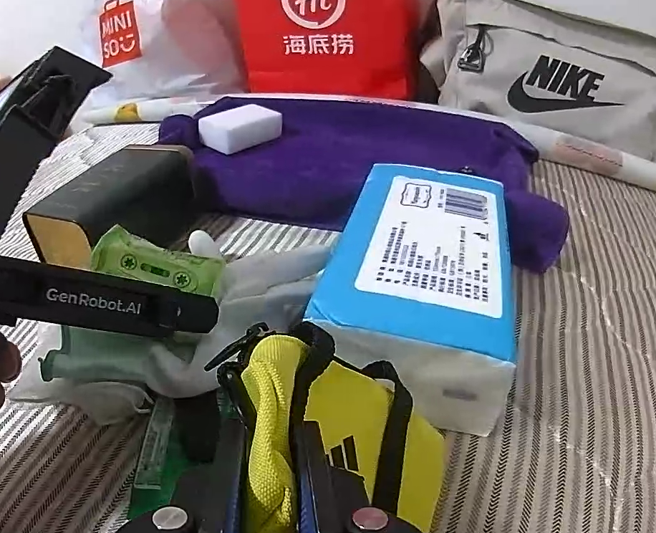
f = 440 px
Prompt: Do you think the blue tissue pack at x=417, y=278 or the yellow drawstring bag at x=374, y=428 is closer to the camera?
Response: yellow drawstring bag

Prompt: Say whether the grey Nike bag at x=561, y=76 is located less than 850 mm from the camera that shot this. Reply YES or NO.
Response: YES

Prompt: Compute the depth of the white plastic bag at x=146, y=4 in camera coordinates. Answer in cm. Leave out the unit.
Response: 48.8

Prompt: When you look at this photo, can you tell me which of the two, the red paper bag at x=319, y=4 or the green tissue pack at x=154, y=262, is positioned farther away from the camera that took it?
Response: red paper bag

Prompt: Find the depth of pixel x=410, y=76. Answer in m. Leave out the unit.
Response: 0.532

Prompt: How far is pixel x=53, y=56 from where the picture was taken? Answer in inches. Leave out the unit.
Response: 5.0

